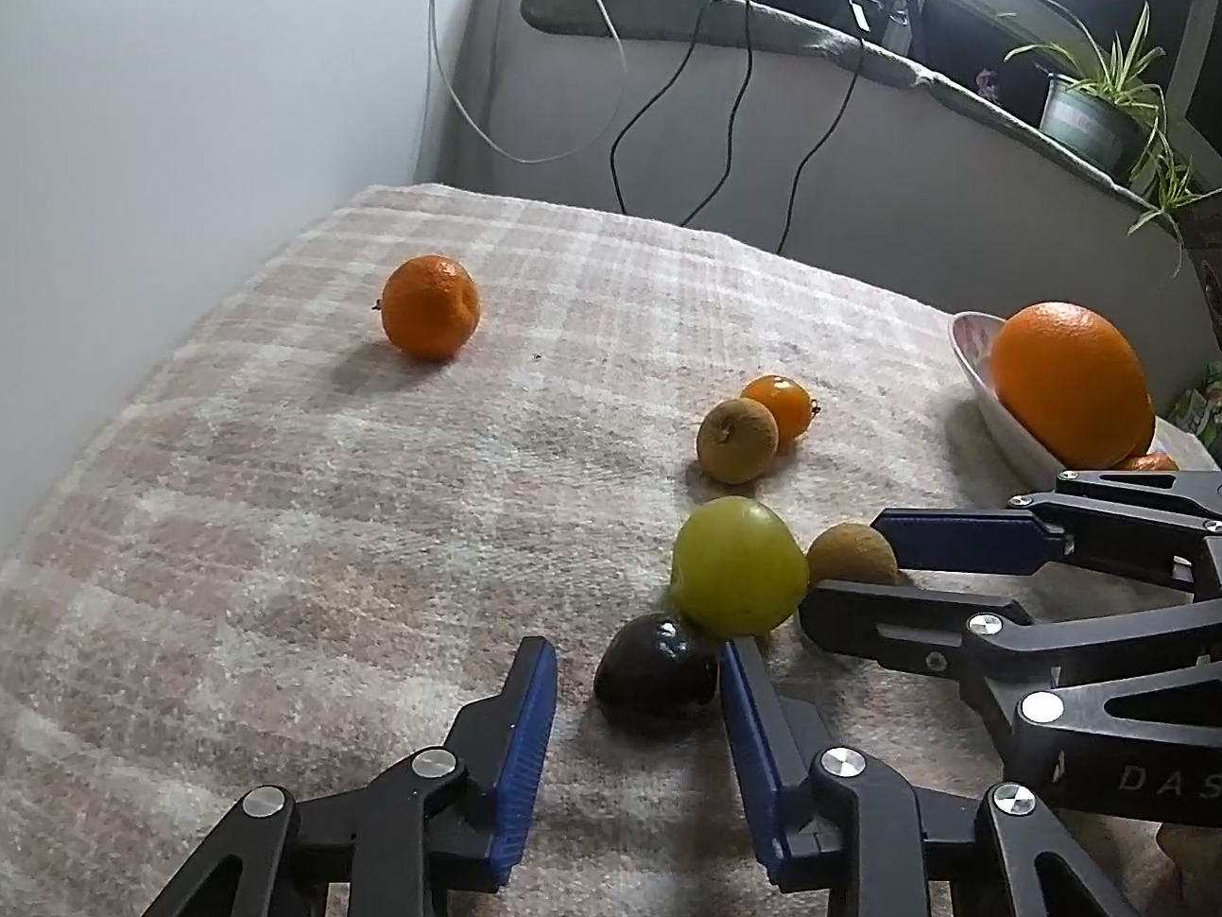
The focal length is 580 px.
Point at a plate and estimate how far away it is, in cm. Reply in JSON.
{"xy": [972, 329], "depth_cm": 27.6}
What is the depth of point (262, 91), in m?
0.193
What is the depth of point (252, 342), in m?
0.185
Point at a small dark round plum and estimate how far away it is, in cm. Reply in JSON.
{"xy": [658, 670], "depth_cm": 11.3}
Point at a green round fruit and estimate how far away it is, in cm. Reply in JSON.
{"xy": [736, 563], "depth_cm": 12.8}
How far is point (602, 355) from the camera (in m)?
0.220
